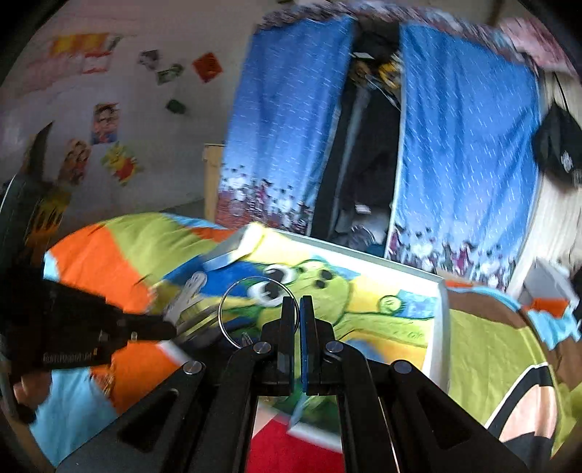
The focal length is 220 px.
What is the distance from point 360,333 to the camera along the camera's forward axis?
0.847 ft

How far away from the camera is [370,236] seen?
1174 millimetres

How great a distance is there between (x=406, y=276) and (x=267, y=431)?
0.284 metres

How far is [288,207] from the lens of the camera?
1.126 metres

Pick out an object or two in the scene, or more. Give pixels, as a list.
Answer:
- thin wire hoop (233, 309)

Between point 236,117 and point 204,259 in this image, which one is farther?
point 236,117

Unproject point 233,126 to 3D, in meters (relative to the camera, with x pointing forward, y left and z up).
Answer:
(1.144, 0.342, 0.698)

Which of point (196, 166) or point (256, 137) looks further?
point (196, 166)

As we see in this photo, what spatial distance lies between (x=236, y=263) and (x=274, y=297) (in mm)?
101

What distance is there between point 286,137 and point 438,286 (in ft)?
3.179

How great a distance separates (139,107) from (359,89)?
1911 mm

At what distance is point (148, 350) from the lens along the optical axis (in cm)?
23.8

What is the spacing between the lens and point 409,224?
883 mm

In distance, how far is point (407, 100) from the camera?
68.0 centimetres

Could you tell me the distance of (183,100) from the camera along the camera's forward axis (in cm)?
176.3

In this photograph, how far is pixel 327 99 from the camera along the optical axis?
0.838m

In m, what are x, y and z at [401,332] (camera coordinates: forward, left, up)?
(0.255, -0.144, -0.115)

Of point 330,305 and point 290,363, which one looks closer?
point 290,363
